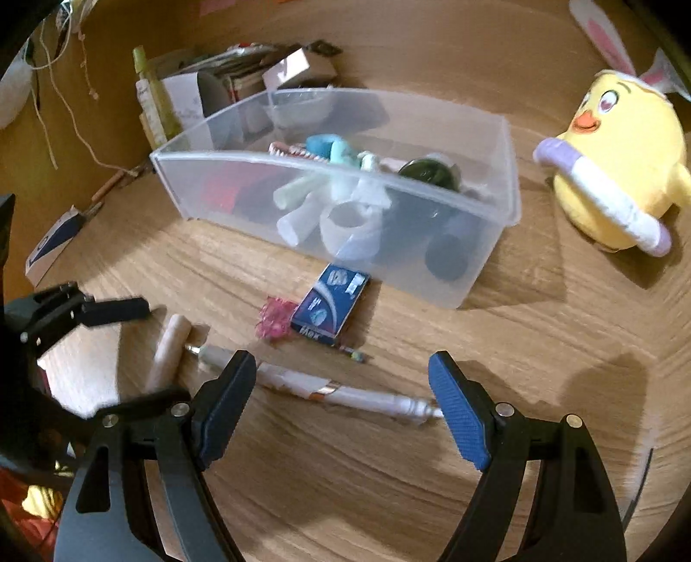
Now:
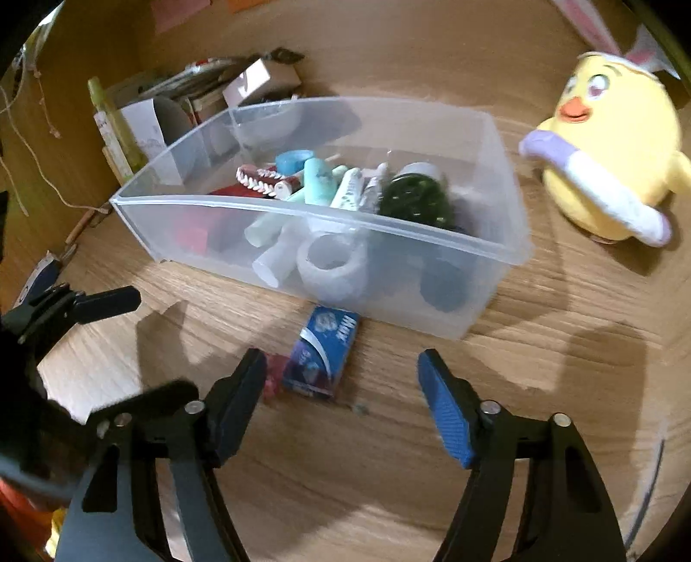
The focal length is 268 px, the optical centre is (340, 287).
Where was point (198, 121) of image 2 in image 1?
[236, 99]
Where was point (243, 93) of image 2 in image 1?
[282, 78]
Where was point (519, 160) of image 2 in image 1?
[534, 168]
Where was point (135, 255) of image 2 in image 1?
[161, 214]
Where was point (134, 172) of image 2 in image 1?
[168, 139]
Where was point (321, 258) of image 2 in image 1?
[341, 219]
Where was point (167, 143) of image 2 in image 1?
[205, 115]
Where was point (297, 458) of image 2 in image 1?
[294, 398]
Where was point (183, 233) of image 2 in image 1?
[218, 189]
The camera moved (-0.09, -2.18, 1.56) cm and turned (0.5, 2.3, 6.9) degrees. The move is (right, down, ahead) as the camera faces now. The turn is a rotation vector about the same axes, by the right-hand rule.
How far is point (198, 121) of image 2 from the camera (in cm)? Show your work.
Match in image 1: (236, 99)
Lens distortion: too large to triangulate
Depth ≈ 25.3 cm
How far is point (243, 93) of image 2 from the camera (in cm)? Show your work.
Match in image 1: (282, 78)
Lens distortion: too large to triangulate
Depth ≈ 23.8 cm
